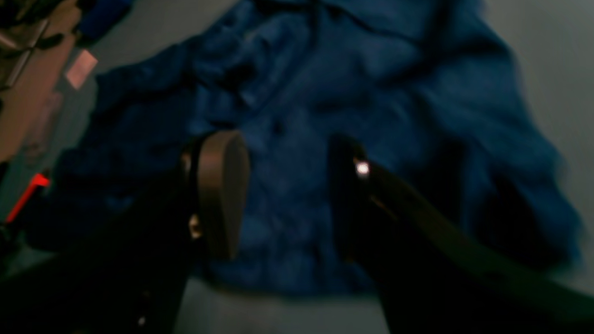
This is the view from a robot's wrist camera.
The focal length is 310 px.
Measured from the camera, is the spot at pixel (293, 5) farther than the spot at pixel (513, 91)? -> yes
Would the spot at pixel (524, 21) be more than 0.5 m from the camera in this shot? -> no
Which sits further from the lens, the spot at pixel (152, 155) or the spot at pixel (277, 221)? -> the spot at pixel (152, 155)
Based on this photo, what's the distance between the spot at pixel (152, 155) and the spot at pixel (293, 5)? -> about 0.230 m
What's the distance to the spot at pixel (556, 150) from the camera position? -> about 0.185 m
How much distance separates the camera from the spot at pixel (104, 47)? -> about 0.526 m
